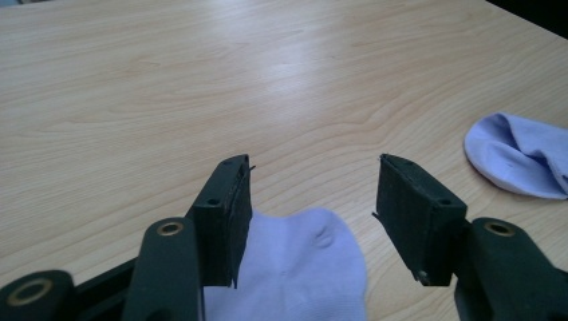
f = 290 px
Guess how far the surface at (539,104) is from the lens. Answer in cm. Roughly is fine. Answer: 29cm
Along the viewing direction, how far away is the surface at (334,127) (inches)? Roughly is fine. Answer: 10in
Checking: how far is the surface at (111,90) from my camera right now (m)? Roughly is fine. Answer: 0.26m
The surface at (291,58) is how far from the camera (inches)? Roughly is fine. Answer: 12in
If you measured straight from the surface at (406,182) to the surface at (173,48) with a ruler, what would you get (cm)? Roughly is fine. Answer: 30cm
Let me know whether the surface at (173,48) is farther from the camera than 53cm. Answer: Nope
